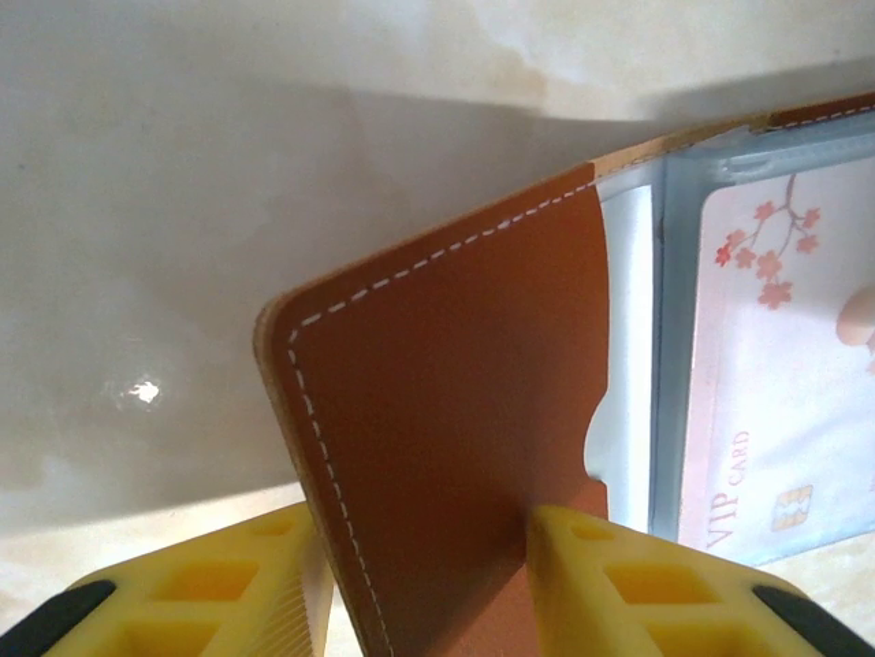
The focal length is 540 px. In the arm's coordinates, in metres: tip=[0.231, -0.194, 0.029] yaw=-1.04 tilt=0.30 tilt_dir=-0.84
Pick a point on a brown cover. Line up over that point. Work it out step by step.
Brown cover: at (435, 375)
Going straight down, the gripper lands at: (433, 529)
Offset right in the image ≈ -0.002 m
Offset up in the image ≈ 0.035 m
Image right, in the arm's axes = (cos(yaw), sin(yaw)) = (cos(-1.04), sin(-1.04)) = (0.506, -0.862)
Image up, in the arm's axes = (-sin(yaw), cos(yaw)) = (0.862, 0.506)
Move = offset right · image right + offset up · image up = -0.002 · (0.506, -0.862) + 0.035 · (0.862, 0.506) = (0.029, 0.019) m
New position = tip + move = (0.231, -0.194) + (0.029, 0.019) = (0.260, -0.175) m
Distance to move = √(0.029² + 0.019²) = 0.035 m
Lined up to begin with (within 0.02 m)? 0.035 ≥ 0.02, so no
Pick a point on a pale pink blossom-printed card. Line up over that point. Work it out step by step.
Pale pink blossom-printed card: at (779, 457)
Going straight down, the gripper lands at: (433, 529)
Offset right in the image ≈ 0.078 m
Offset up in the image ≈ 0.000 m
Image right, in the arm's axes = (cos(yaw), sin(yaw)) = (cos(-1.04), sin(-1.04)) = (0.506, -0.862)
Image up, in the arm's axes = (-sin(yaw), cos(yaw)) = (0.862, 0.506)
Move = offset right · image right + offset up · image up = 0.078 · (0.506, -0.862) + 0.000 · (0.862, 0.506) = (0.039, -0.067) m
New position = tip + move = (0.231, -0.194) + (0.039, -0.067) = (0.270, -0.261) m
Distance to move = √(0.039² + (-0.067)²) = 0.078 m
Lined up to begin with (within 0.02 m)? 0.078 ≥ 0.02, so no
